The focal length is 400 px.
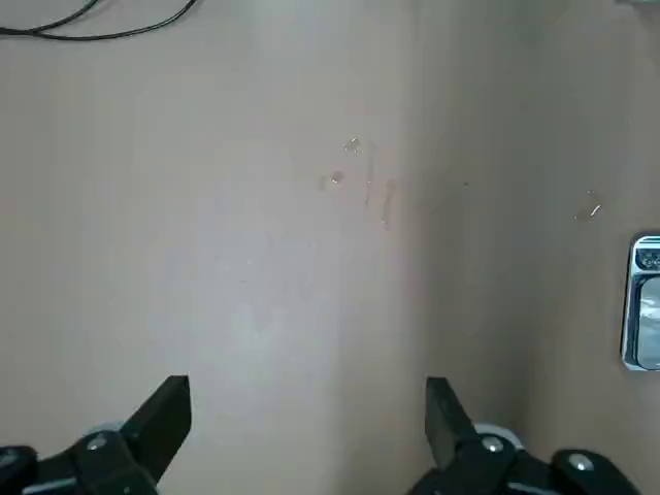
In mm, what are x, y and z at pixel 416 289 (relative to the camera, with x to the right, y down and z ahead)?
(130, 55, 616)

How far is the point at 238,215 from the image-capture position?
0.61 meters

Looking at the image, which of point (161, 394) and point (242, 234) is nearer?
point (161, 394)

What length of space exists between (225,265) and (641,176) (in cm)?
63.8

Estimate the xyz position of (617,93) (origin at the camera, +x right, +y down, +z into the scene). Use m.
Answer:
(0.411, -0.231, 0.571)

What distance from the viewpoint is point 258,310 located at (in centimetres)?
62.9

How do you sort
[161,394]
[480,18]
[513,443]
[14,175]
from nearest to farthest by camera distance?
1. [513,443]
2. [161,394]
3. [480,18]
4. [14,175]

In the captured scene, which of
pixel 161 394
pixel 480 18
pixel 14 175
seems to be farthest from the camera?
pixel 14 175

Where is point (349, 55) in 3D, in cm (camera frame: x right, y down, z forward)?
(2.5, -28.8, 57.9)

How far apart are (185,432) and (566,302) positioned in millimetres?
624

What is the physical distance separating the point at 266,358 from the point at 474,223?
0.39m

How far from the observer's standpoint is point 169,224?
61.7cm

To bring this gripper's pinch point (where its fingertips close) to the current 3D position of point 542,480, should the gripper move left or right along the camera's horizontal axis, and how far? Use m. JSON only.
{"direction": "right", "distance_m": 0.057}

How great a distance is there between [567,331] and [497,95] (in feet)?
1.23

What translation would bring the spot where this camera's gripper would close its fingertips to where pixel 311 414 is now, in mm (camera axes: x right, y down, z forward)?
(-24, 210, 490)

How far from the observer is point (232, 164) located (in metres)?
0.60

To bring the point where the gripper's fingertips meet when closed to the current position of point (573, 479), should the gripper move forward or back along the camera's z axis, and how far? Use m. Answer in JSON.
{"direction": "back", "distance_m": 0.071}

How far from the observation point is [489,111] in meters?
0.58

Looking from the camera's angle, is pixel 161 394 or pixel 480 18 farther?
pixel 480 18

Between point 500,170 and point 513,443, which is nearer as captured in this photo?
point 513,443

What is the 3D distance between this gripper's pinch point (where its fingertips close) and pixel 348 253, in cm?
46.1

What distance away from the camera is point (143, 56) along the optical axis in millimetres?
589

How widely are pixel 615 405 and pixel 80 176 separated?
907mm

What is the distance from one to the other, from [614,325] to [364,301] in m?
0.39

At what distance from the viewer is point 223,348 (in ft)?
2.09

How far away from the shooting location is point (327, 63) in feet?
1.91

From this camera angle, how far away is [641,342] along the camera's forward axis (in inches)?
23.18
